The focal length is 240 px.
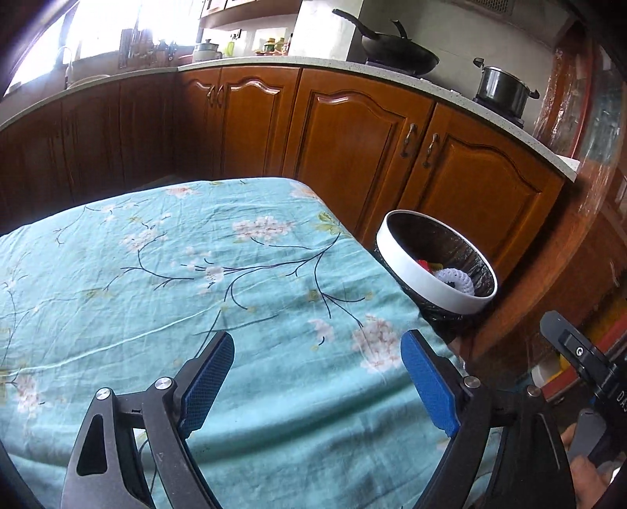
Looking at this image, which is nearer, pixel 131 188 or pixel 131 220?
pixel 131 220

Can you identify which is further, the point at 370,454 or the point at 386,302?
the point at 386,302

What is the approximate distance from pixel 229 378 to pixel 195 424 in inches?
4.05

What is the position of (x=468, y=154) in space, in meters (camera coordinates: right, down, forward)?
(0.425, -0.321, 0.525)

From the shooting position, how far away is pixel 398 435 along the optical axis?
14.5 centimetres

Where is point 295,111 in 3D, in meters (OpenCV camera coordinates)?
(-0.080, -0.587, 0.759)

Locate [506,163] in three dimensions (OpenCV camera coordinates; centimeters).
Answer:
(52.3, -29.1, 46.6)

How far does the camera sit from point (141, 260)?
0.222m

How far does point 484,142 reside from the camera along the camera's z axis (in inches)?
18.73

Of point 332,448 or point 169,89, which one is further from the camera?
point 169,89

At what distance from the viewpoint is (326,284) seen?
0.254 metres

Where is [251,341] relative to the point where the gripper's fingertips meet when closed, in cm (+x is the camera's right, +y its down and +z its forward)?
(-5.3, 2.5, 5.7)

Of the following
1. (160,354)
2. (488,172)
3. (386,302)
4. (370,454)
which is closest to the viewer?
(370,454)

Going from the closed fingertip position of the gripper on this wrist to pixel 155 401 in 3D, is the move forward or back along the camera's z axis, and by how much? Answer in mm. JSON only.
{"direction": "back", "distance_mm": 74}

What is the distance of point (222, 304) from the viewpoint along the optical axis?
0.685ft

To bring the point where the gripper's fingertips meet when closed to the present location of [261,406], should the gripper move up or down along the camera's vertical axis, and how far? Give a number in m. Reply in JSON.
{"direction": "down", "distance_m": 0.061}

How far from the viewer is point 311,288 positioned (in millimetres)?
247

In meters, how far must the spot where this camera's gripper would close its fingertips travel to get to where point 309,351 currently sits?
0.070

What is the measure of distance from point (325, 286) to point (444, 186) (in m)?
0.581

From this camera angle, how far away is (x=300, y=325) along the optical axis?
21.0 cm

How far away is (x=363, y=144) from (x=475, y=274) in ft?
1.809

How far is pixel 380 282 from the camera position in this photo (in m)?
0.271

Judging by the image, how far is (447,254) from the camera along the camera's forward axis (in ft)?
1.306

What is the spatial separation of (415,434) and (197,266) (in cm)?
26.0

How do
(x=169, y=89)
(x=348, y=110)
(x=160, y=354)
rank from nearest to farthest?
(x=160, y=354)
(x=348, y=110)
(x=169, y=89)

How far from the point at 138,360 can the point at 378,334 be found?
0.702 feet

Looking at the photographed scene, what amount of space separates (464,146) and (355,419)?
0.698m
